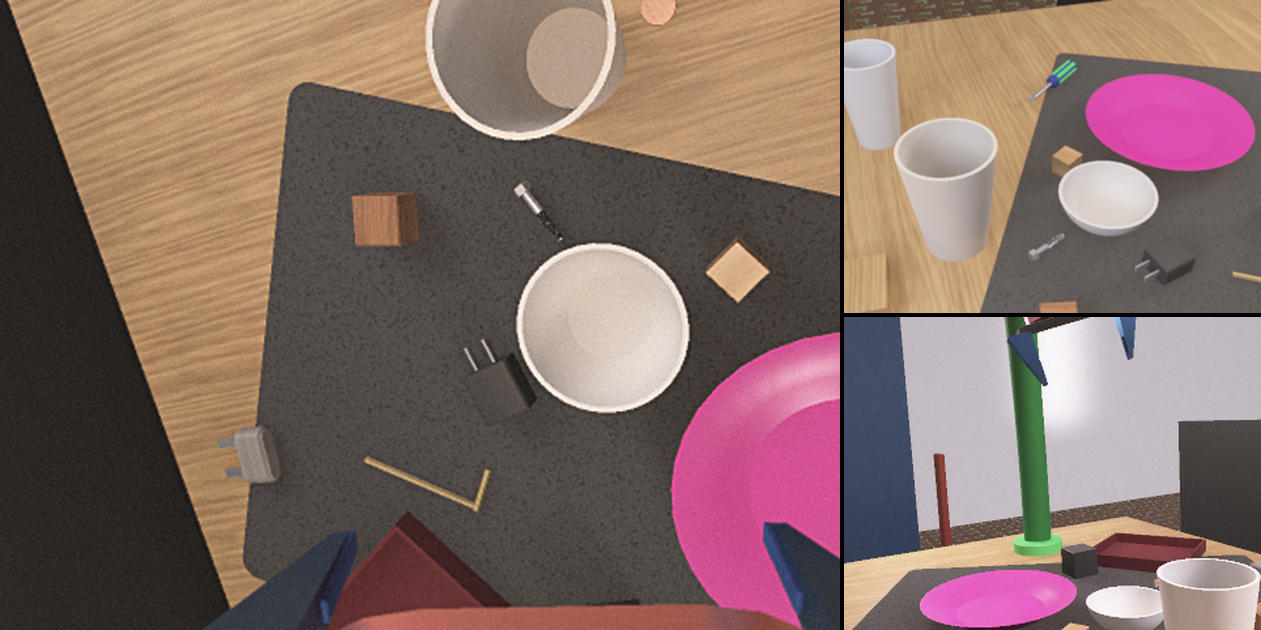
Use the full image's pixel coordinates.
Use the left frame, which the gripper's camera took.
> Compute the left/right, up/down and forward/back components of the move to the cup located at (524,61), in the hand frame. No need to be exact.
Left 1 in, up 4 in, forward 12 in
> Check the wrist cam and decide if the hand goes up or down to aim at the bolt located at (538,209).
Up
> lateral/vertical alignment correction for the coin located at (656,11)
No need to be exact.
Right 2 in, up 5 in
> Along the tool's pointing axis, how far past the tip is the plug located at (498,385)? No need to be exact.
Approx. 11 in
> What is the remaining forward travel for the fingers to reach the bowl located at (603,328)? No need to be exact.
Approx. 11 in
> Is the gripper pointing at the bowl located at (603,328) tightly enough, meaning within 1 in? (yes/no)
No
